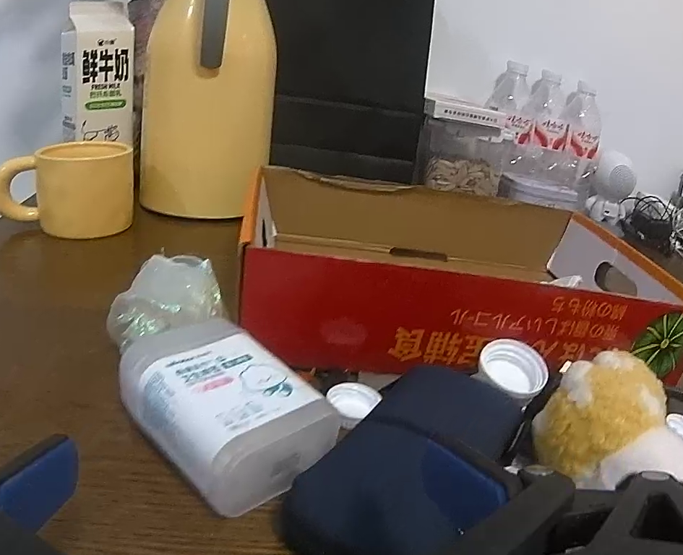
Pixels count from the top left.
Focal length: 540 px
Work out how far the point at x=118, y=410 is from the camera's viewpoint. (in centimeters) Roughly is fine. Answer in JSON.
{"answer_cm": 25}
What depth would a depth sensor at the camera report for the point at x=458, y=481? (in centimeters) Roughly is fine. Answer in JSON.
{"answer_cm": 12}
Find the depth of the point at x=251, y=514. (in centimeters) Roughly is fine. Answer in JSON.
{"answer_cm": 21}
distance camera the point at x=209, y=225
(in centimeters) Roughly is fine. Answer in JSON.
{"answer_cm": 53}
Give me the depth of the point at x=374, y=343. (in centimeters) Roughly is fine. Answer in JSON.
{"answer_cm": 30}
what's the real distance the point at x=235, y=363 to the point at x=251, y=514
(in centimeters) Roughly is fine. Answer in JSON.
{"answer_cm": 7}
Find the depth of the point at x=235, y=363. (in centimeters) Roughly is fine. Answer in JSON.
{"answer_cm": 23}
